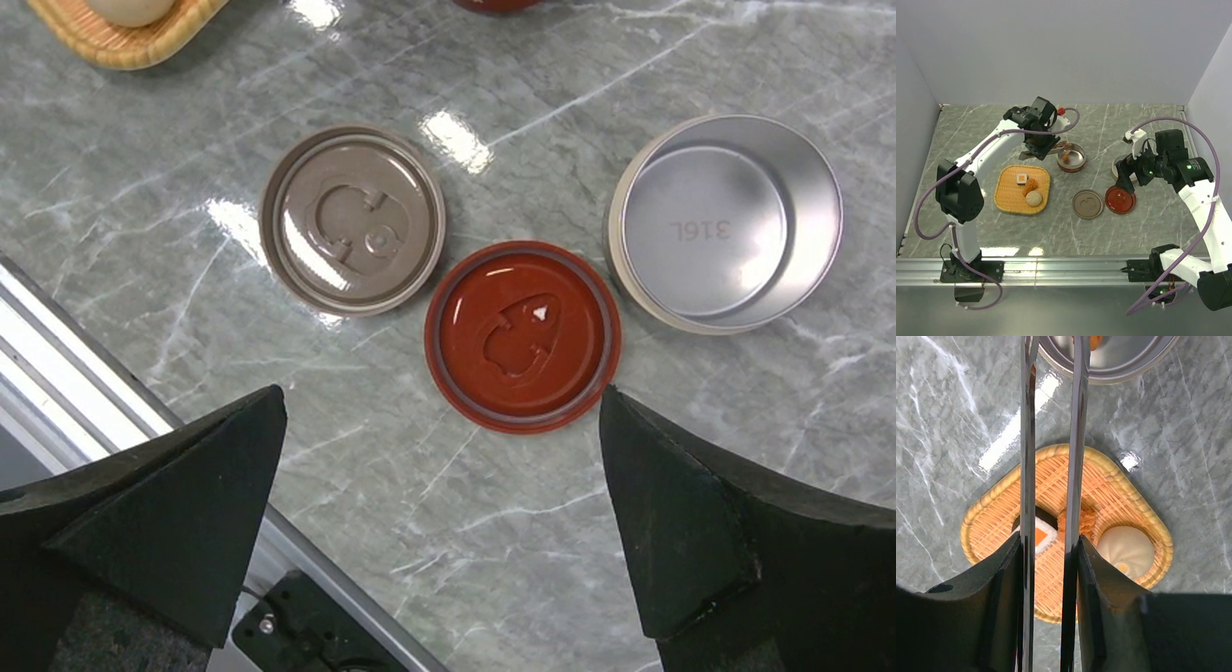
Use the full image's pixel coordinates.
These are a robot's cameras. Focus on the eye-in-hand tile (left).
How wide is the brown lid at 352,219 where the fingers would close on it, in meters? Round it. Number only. 0.11
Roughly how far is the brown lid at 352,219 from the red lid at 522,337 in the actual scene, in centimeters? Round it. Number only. 13
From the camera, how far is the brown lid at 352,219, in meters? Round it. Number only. 0.35
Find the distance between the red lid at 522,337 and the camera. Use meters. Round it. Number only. 0.34
